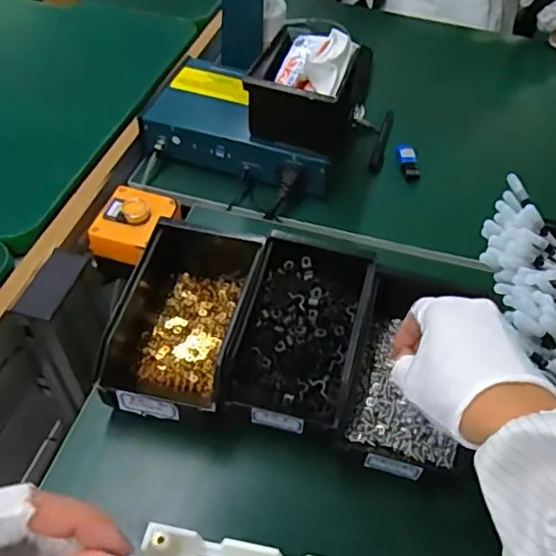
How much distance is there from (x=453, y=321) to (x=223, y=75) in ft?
1.76

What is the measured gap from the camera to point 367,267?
53.5cm

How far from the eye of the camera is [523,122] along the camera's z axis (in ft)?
3.48

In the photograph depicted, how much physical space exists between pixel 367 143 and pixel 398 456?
45.2 centimetres

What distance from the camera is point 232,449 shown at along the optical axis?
1.601ft

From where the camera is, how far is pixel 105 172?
0.66 meters

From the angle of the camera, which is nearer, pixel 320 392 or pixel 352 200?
pixel 320 392

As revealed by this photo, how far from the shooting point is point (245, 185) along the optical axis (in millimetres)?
707

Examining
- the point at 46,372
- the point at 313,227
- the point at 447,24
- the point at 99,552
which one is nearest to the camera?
the point at 99,552

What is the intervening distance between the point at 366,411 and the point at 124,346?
21.7cm

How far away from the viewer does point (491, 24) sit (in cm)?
107.5

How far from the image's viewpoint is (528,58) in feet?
3.40

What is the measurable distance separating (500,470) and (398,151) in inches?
21.35

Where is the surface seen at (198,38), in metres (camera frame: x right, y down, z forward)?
(-0.114, -0.345, 0.862)

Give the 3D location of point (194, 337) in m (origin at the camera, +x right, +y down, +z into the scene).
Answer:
(-0.078, 0.055, 0.548)

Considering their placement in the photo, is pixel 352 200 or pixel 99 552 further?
pixel 352 200

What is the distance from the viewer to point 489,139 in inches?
43.60

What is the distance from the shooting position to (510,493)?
27.3cm

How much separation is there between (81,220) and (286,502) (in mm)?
350

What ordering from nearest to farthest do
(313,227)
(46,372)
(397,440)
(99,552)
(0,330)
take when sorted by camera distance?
(99,552) < (397,440) < (0,330) < (46,372) < (313,227)

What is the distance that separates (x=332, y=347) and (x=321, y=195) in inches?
9.63

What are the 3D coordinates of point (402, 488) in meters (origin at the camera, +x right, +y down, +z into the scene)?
(0.098, 0.166, 0.452)
